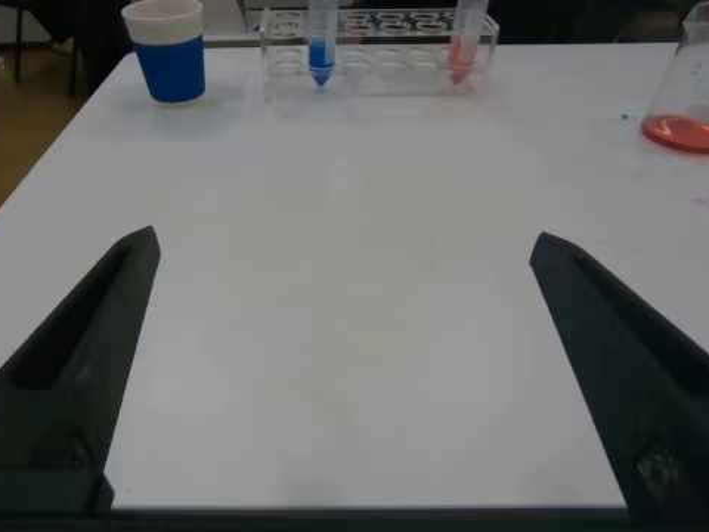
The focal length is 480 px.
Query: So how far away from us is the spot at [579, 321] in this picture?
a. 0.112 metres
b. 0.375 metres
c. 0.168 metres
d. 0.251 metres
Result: a
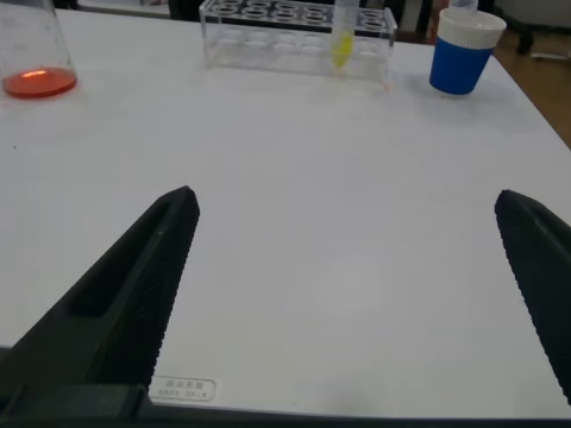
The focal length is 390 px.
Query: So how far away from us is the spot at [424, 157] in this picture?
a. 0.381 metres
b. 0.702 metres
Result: a
